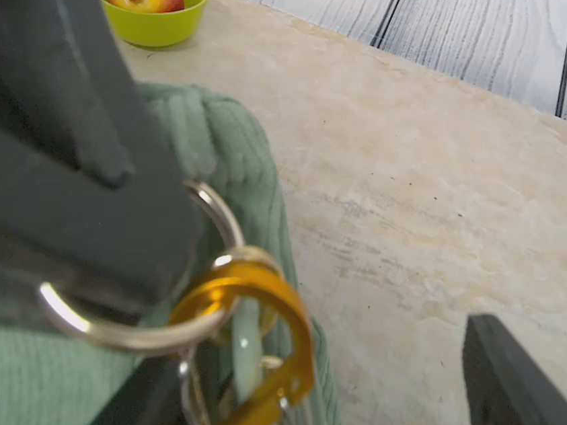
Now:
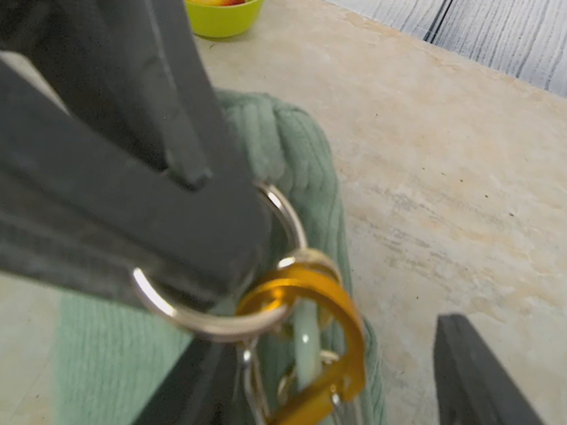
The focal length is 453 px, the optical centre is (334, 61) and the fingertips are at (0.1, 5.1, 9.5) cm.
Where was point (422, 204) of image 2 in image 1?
[372, 210]
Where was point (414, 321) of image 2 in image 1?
[366, 332]
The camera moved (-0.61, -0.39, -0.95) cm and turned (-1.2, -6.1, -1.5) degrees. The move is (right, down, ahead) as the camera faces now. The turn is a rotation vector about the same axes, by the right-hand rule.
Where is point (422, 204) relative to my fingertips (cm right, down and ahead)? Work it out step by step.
In image 1: (372, 210)
Lens distortion: small
With the camera's turn undone = (372, 210) rotated by (1.2, 6.1, 1.5) degrees = (417, 203)
Parallax in x = 417 - 422 = -5 px, too small to triangulate
Depth by eye ≈ 34.9 cm
Right of the camera ≈ 6.8 cm
Down from the camera ≈ 10.2 cm
From the fingertips = (right, down, depth) - fingertips = (6.8, 10.2, 34.9) - (0.1, 5.1, 9.5) = (6.7, 5.1, 25.4) cm
Between the fingers? no
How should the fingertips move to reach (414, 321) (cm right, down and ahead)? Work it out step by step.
In image 1: (366, 332)
Lens distortion: small
With the camera's turn undone = (366, 332) rotated by (1.2, 6.1, 1.5) degrees = (407, 324)
Parallax in x = 407 - 414 = -7 px, too small to triangulate
Depth by eye ≈ 27.8 cm
Right of the camera ≈ 4.9 cm
Down from the camera ≈ 14.8 cm
From the fingertips = (right, down, depth) - fingertips = (4.9, 14.8, 27.8) - (0.1, 5.1, 9.5) = (4.8, 9.7, 18.3) cm
Between the fingers? no
